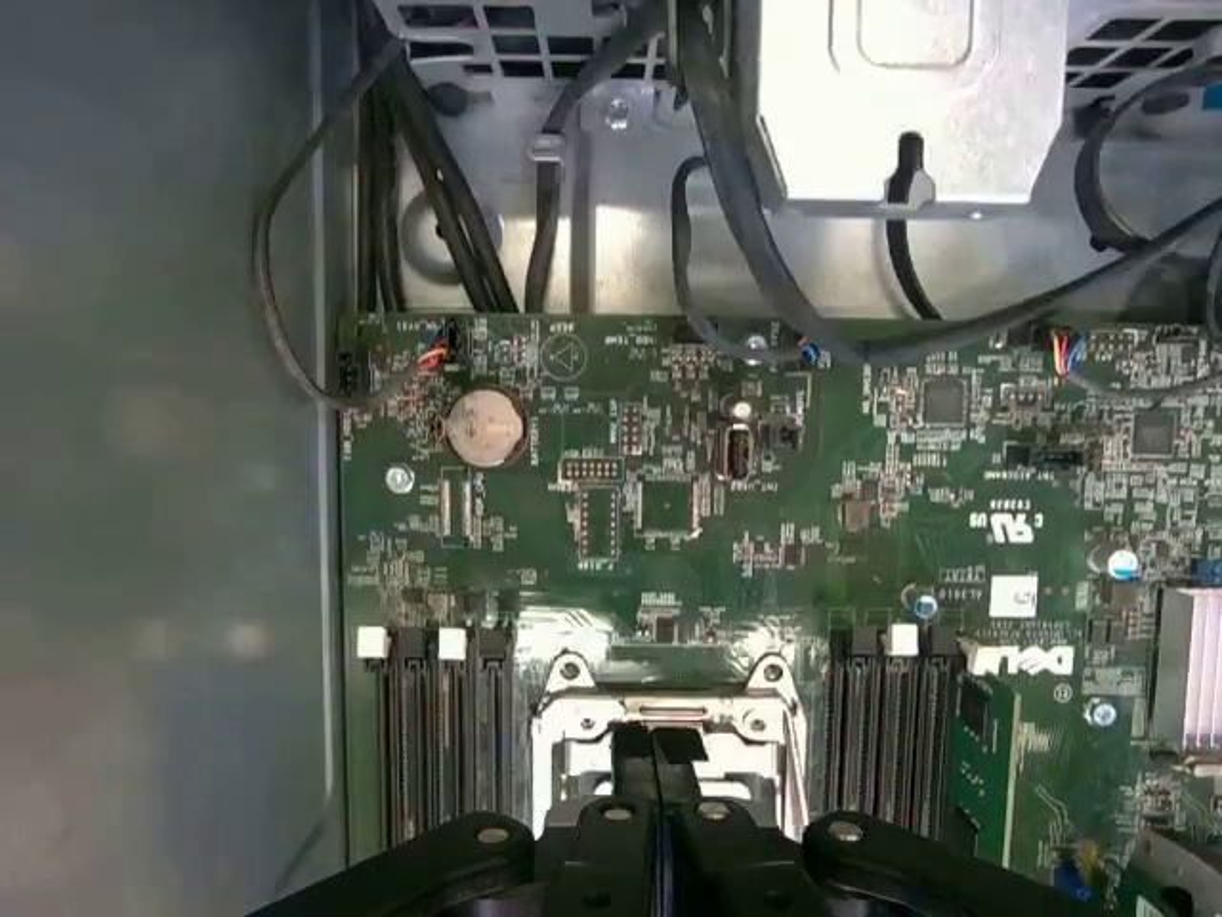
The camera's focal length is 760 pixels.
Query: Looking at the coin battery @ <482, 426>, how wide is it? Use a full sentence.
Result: In reality, the coin battery @ <482, 426> is 0.9 inches wide.
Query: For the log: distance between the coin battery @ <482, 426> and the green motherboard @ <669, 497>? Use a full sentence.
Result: The Euclidean distance from the coin battery @ <482, 426> to the green motherboard @ <669, 497> measures 2.1 inches.
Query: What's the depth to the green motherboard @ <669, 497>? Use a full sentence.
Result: The camera is separated from the green motherboard @ <669, 497> by 8.2 inches.
